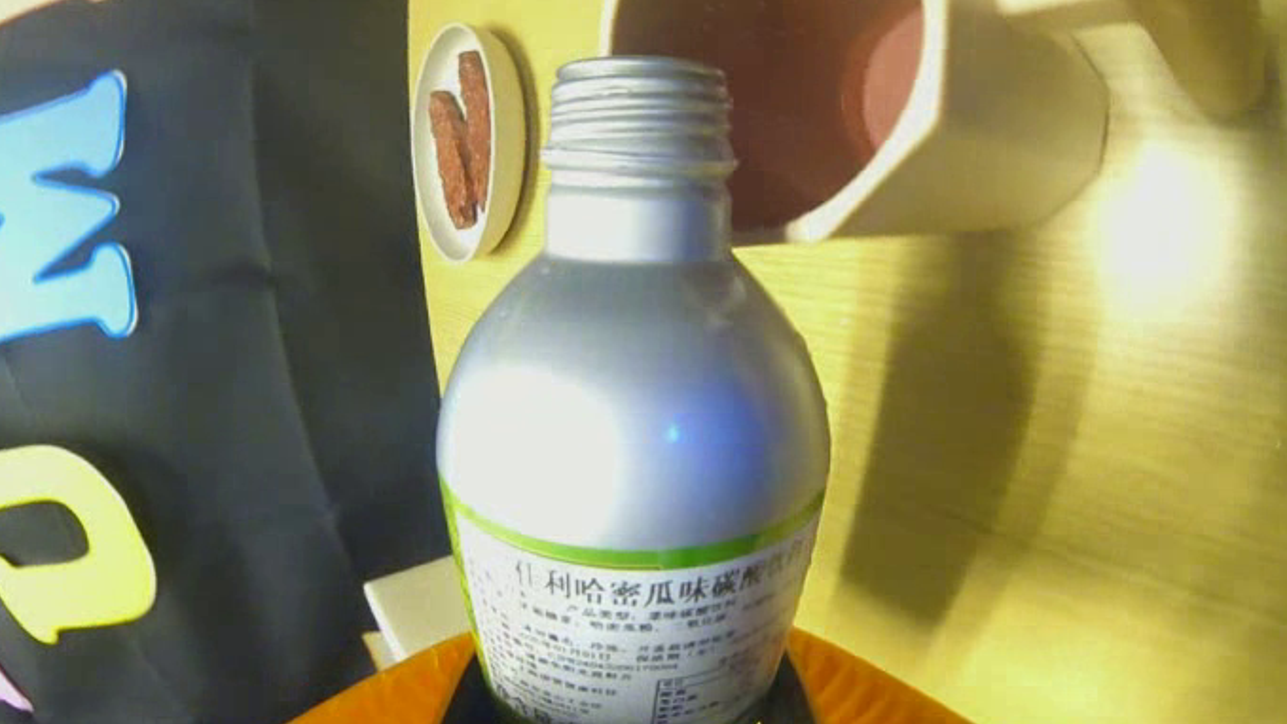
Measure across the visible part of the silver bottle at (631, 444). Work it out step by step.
True size ≈ 5.8 cm
Edges: (443, 490), (823, 399)
Size in pixels = √((823 − 443)² + (490 − 399)²) = 391 px
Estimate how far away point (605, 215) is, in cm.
8.2
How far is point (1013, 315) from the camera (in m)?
0.180
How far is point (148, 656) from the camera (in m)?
0.574
